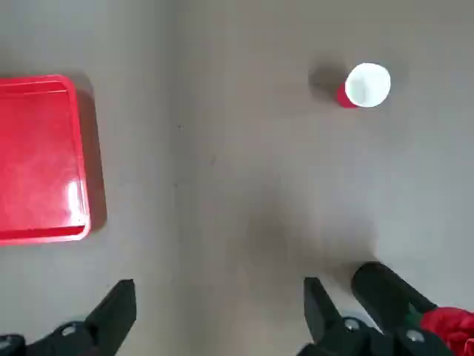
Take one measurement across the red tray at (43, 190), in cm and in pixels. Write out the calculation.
Actual span ~ 32.8 cm
Edge pixels: (33, 77), (46, 242)
Span in pixels = sqrt((46 - 33)**2 + (242 - 77)**2) = 166 px
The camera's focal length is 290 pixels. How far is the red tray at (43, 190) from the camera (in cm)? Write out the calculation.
Distance = focal length * actual span / span in pixels = 290 * 32.8 / 166 = 57.3 cm
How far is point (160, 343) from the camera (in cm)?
63.2
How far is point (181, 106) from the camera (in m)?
0.580
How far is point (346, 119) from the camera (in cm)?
57.5
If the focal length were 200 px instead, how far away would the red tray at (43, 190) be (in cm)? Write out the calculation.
Distance = focal length * actual span / span in pixels = 200 * 32.8 / 166 = 39.5 cm
